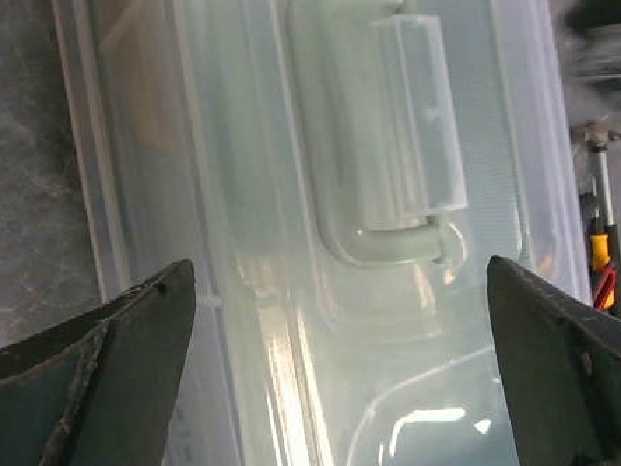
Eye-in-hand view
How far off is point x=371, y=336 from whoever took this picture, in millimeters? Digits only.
224
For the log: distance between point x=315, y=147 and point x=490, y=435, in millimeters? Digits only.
146
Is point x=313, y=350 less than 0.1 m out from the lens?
no
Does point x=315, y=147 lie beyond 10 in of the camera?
no
